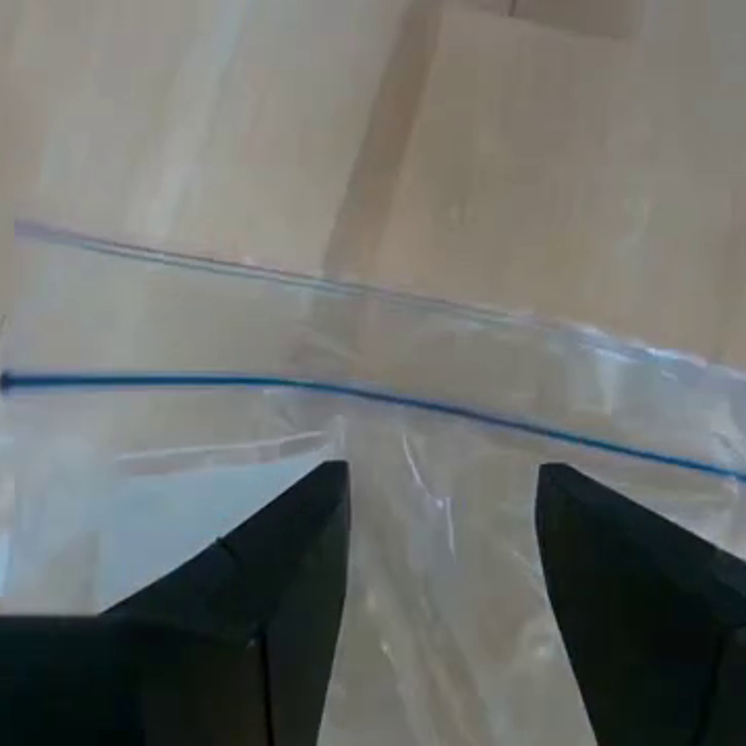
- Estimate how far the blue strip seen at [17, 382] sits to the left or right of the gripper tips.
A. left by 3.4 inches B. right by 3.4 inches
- A
